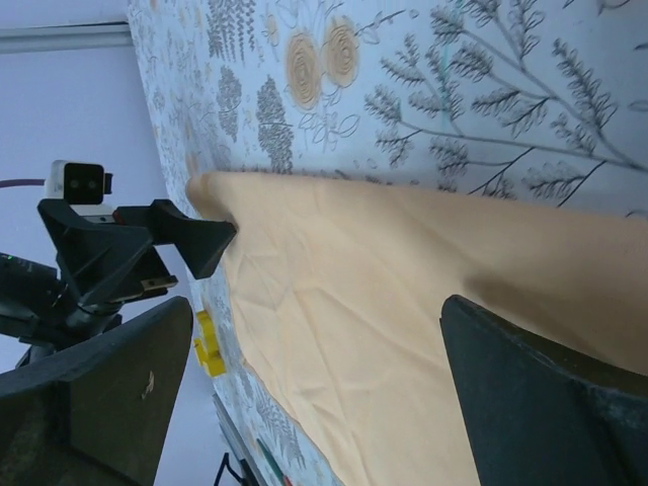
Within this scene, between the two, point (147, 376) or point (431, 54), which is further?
point (431, 54)

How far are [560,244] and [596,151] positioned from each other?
2.7 cm

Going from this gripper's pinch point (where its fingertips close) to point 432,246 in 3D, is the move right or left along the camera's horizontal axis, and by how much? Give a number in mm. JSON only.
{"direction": "right", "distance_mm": 45}

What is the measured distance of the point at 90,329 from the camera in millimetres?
437

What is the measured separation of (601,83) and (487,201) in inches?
1.89

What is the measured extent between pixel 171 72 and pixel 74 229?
24.6 centimetres

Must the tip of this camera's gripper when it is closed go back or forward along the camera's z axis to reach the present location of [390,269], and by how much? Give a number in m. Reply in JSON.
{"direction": "forward", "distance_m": 0.052}

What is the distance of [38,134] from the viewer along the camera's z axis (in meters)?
0.72

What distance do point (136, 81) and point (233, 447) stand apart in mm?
713

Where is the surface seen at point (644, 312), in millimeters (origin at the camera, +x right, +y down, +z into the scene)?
(79, 17, 108)

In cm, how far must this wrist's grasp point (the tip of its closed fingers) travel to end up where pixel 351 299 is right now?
9.7

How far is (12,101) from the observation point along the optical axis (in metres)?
0.70

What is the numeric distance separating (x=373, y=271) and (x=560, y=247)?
0.336 ft

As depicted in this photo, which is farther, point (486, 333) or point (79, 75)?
point (79, 75)

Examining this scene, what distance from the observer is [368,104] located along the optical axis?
188mm

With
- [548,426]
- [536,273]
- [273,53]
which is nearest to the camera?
[548,426]

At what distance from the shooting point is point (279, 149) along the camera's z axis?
0.28m

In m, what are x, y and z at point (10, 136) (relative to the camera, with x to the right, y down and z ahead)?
(-0.511, -0.174, 0.702)

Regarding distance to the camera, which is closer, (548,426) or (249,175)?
(548,426)

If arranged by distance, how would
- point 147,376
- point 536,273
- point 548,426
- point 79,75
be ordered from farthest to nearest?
point 79,75
point 536,273
point 147,376
point 548,426

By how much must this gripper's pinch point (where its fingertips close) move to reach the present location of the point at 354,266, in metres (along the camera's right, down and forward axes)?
(0.019, -0.008, 0.082)

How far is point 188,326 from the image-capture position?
0.14 metres

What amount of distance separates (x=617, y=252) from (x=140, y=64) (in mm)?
764

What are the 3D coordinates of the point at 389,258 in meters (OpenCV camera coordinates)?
(0.030, 0.007, 0.200)

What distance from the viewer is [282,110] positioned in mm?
267

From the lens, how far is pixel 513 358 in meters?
0.09

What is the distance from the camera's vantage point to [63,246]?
1.158 feet
